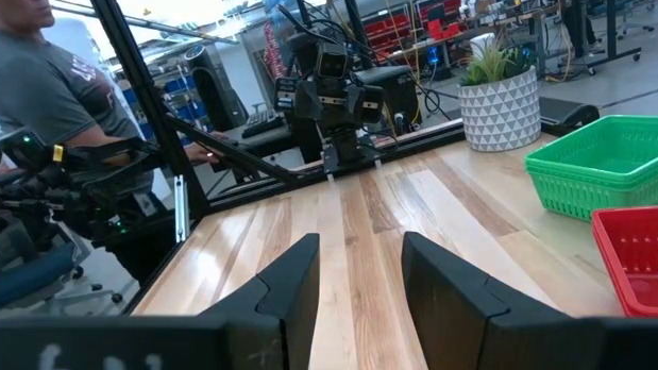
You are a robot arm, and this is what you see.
Q1. I'm trying to tell which is farther from the camera, the spot at pixel [335, 116] or the spot at pixel [74, 266].
A1. The spot at pixel [74, 266].

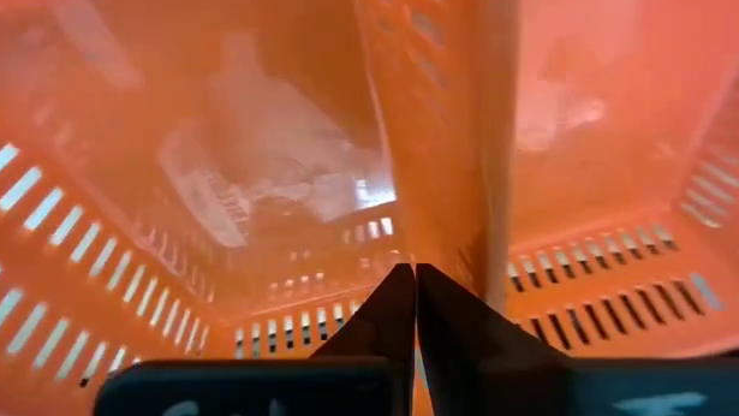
Q2. I'm trying to tell which is farther from the camera, the spot at pixel [621, 227] or the spot at pixel [124, 189].
A2. The spot at pixel [621, 227].

